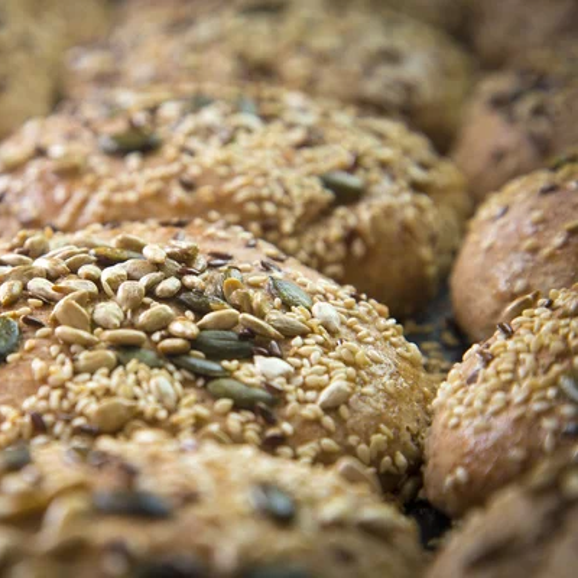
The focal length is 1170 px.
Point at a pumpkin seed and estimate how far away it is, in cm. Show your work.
Pixel: (132, 503)
Opposite edges: (93, 499), (171, 507)
Size in pixels = sqrt((171 - 93)^2 + (507 - 499)^2) = 78 px
Physical size: about 1.0 cm
Depth = focal length * physical size / size in pixels = 1170 * 1.0 / 78 = 15.0 cm
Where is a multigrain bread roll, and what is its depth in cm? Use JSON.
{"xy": [116, 353], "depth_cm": 19.3}
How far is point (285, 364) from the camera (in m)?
0.196
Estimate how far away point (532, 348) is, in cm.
19.3
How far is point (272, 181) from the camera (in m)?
0.249
